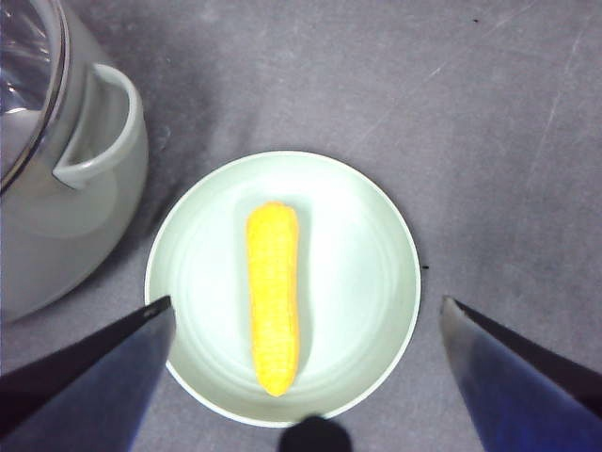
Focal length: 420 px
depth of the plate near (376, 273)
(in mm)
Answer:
327 mm
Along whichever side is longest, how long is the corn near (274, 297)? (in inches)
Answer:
5.3 in
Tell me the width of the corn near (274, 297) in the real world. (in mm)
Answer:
33 mm
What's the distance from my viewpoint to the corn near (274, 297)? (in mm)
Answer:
291 mm
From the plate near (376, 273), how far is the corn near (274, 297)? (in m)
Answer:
0.085 m
